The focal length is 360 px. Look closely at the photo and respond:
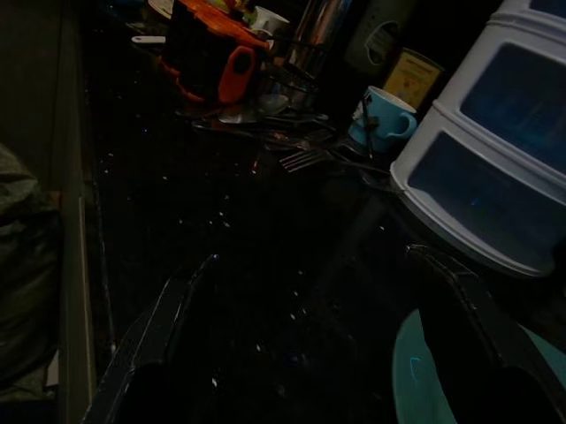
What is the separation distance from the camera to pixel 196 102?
18.33 inches

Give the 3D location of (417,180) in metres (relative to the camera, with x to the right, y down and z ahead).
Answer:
(0.185, -0.037, 0.484)

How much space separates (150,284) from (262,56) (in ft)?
1.187

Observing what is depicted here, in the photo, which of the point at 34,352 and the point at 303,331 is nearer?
the point at 303,331

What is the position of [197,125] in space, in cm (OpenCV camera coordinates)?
(-10.0, -9.7, 41.9)

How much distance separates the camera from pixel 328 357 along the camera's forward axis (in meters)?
0.222

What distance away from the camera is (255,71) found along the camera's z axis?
48.0 cm

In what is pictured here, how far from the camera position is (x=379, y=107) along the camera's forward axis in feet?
1.955

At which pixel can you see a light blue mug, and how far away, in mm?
(381, 124), 599 mm

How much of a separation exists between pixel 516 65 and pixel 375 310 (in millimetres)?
323

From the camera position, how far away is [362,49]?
0.641 m

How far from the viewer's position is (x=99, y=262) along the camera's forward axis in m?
0.208

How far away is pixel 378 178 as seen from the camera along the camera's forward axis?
520 millimetres

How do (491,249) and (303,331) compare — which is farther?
(491,249)

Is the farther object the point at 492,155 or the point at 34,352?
the point at 34,352

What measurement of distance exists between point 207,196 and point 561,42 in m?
0.380

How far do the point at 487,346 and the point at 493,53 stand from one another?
44.0 cm

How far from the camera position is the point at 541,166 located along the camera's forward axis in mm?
386
